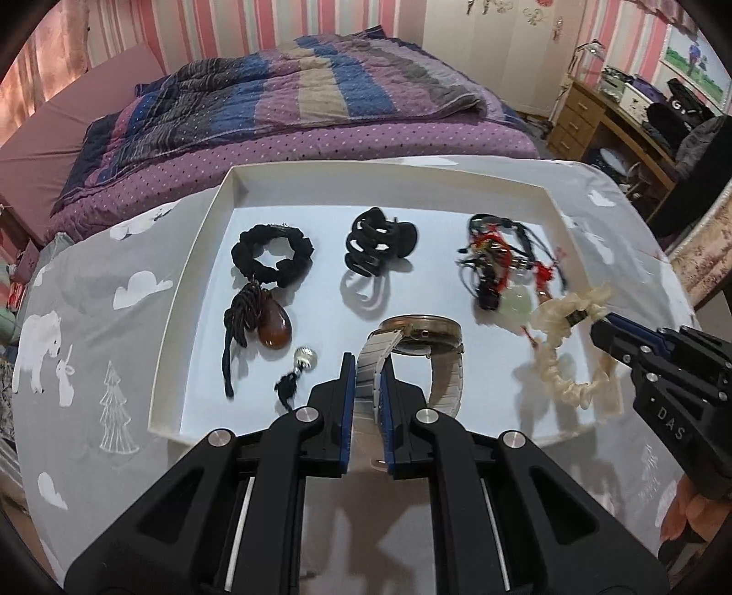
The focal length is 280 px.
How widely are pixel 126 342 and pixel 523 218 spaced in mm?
401

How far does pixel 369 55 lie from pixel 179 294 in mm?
1725

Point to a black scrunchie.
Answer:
(271, 256)

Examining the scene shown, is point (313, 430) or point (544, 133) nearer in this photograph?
point (313, 430)

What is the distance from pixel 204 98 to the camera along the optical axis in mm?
943

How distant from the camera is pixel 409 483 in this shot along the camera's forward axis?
0.476ft

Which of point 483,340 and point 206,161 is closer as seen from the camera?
point 483,340

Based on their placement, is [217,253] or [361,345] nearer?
[361,345]

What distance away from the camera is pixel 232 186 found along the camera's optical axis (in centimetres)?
23.9

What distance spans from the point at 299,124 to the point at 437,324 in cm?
90.8

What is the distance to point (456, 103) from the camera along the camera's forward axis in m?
0.814

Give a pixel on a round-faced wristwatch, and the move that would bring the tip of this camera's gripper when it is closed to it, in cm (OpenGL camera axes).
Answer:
(421,341), offset (2.6, 1.2, 0.3)

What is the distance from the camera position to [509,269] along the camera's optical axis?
221 mm

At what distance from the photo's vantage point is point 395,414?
81 mm

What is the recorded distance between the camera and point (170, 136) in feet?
2.457

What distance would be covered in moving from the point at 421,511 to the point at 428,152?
0.959 m

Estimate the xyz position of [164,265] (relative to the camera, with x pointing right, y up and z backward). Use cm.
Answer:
(-18.5, 2.4, -21.3)

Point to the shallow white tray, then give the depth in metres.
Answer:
(192, 274), 0.184 metres

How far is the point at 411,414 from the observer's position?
80 mm

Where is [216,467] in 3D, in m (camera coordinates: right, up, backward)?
(-0.036, -0.043, -0.052)
